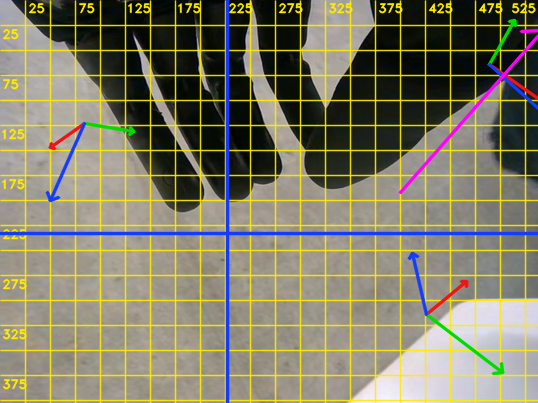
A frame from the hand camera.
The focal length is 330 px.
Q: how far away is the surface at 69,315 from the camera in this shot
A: around 620 millimetres
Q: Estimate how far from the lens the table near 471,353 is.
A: around 700 millimetres
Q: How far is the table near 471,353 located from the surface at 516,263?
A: around 552 millimetres
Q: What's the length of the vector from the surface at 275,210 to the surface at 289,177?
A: around 101 millimetres
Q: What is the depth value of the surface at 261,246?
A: around 788 millimetres
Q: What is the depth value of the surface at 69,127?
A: around 711 millimetres
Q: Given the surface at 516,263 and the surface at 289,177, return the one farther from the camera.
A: the surface at 516,263
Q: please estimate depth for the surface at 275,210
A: around 828 millimetres
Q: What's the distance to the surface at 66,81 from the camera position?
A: around 737 millimetres
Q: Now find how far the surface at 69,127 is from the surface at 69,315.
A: around 393 millimetres
